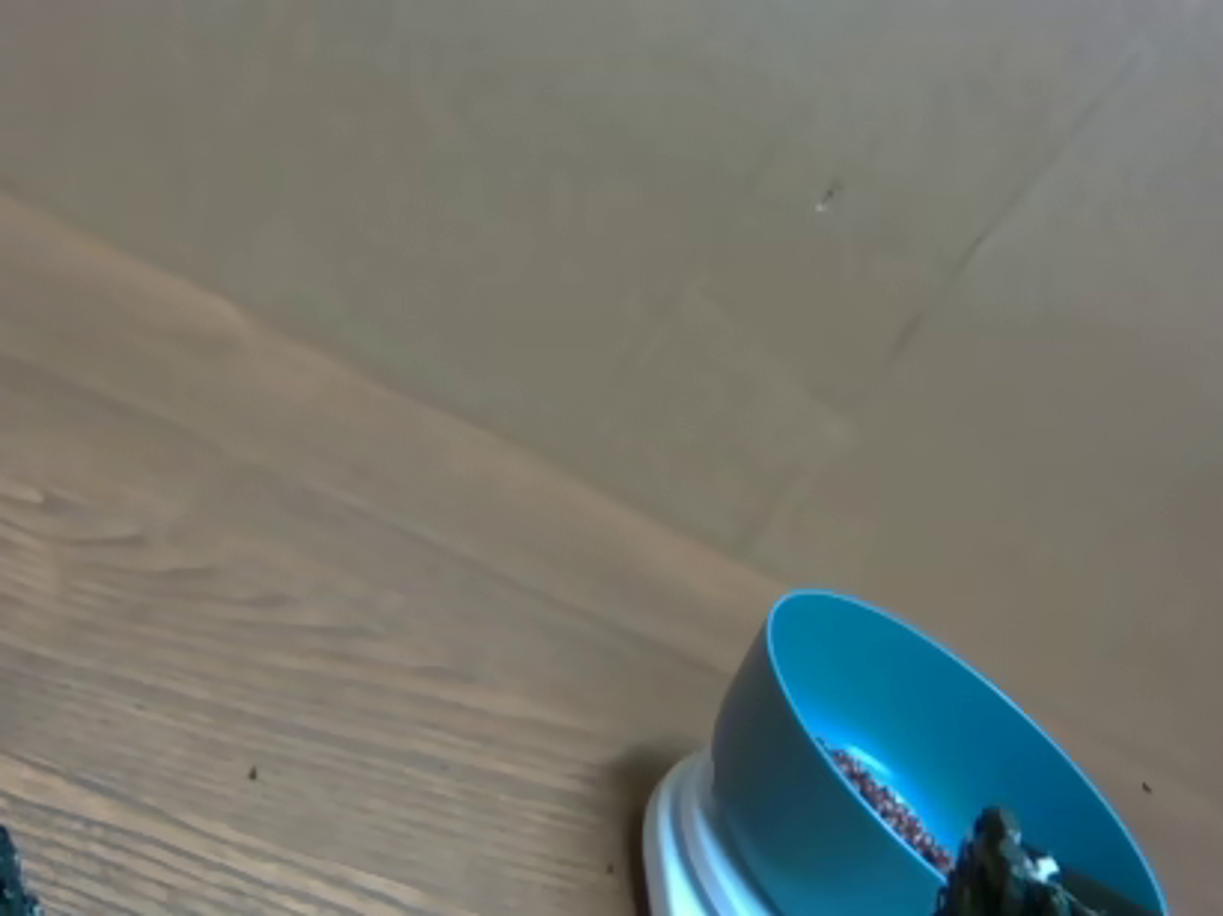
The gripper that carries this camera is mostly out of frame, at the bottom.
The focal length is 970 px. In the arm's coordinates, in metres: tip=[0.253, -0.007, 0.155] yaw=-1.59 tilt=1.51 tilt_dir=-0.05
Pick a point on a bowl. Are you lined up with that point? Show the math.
Bowl: pixel (846, 682)
Going straight down, the gripper lands: below the picture
Offset right in the picture ≈ 0.225 m
Offset up in the picture ≈ 0.268 m
Picture right, in the arm's axes = (cos(yaw), sin(yaw)) = (cos(-1.59), sin(-1.59)) = (-0.019, -1.000)
Picture up, in the arm's axes = (-sin(yaw), cos(yaw)) = (1.000, -0.019)
Move = offset right × picture right + offset up × picture up = 0.225 × (-0.019, -1.000) + 0.268 × (1.000, -0.019) = (0.264, -0.230) m
Goal = tip + move = (0.253, -0.007) + (0.264, -0.230) = (0.517, -0.237) m
Length of the move = √(0.264² + (-0.230)²) = 0.350 m
Lined up (within 0.02 m)? 0.350 ≥ 0.02, so no
